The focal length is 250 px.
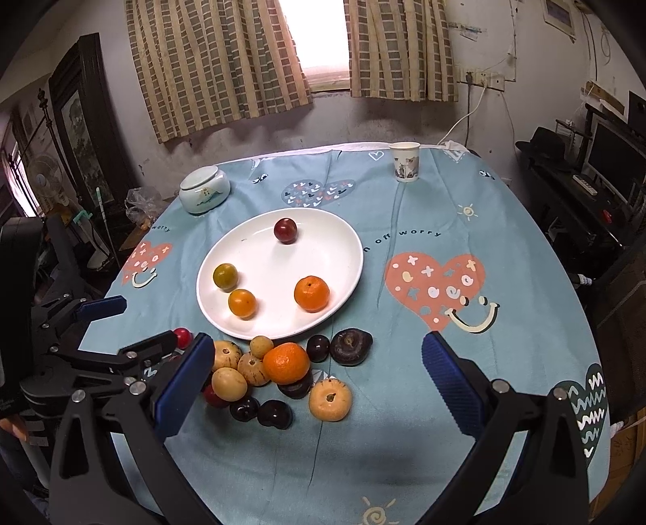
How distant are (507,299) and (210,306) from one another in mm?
425

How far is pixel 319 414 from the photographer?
0.695 feet

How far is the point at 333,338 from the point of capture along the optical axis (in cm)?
27.9

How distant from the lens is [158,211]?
1.05m

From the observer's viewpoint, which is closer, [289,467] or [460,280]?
[289,467]

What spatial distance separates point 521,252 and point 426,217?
18.7 cm

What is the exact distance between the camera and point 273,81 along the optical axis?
32.79 inches

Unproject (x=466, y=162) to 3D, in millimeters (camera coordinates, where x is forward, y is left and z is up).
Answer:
(530, -382, 265)

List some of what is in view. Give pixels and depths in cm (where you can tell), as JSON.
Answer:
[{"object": "tablecloth", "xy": [404, 465], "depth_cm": 17.4}, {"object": "wall fan", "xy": [45, 178]}]

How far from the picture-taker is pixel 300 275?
0.36 metres

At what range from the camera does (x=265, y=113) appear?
36.47 inches

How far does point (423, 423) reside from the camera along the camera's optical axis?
0.664 ft

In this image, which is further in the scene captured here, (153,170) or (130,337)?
(153,170)

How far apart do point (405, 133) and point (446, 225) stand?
877 mm

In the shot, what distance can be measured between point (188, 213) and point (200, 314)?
0.35 m

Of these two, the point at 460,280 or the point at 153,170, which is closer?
the point at 460,280

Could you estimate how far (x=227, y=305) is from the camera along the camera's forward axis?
0.35 meters

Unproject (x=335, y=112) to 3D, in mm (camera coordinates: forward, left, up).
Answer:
(1009, -73, 706)
